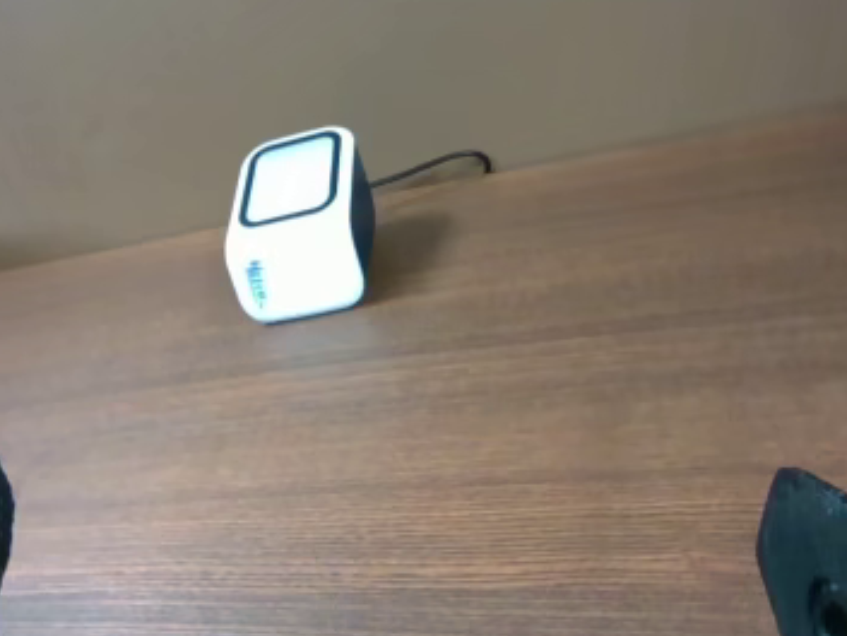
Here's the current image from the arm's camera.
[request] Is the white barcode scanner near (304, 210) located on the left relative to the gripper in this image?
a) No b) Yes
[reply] b)
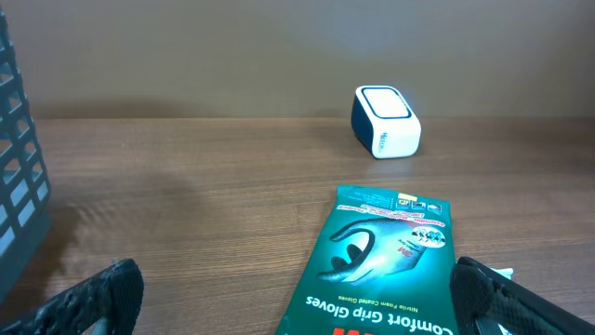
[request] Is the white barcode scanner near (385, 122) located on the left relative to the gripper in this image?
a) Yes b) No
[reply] b)
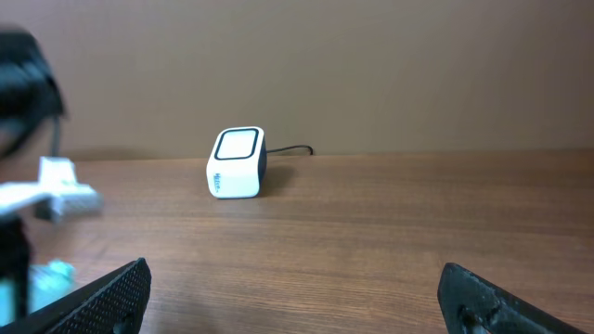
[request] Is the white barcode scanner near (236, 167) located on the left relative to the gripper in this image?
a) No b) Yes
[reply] b)
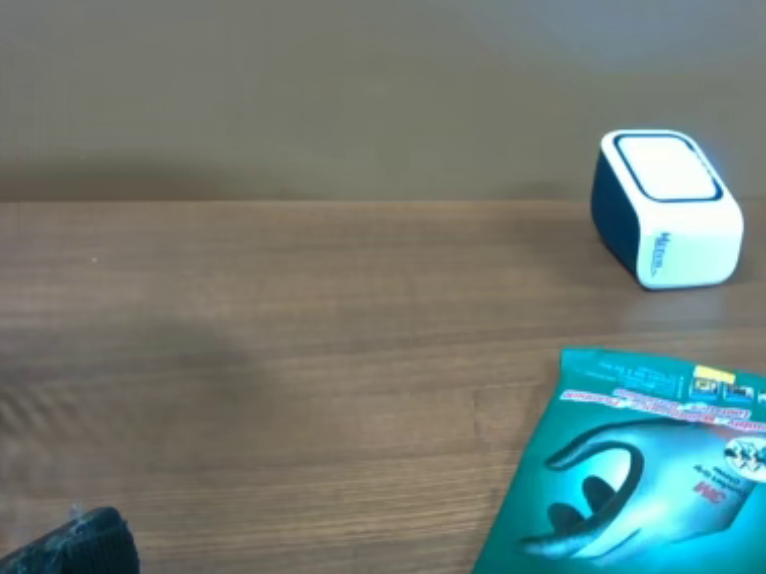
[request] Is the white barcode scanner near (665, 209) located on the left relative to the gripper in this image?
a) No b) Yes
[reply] a)
